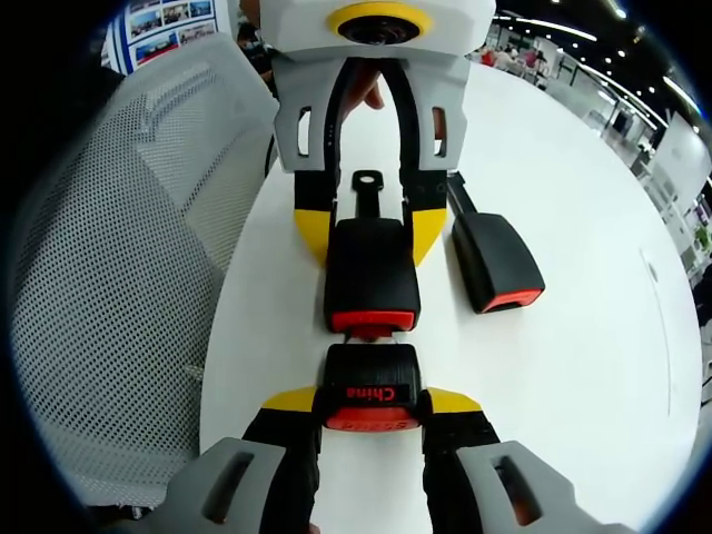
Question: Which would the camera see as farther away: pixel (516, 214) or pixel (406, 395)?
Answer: Pixel (516, 214).

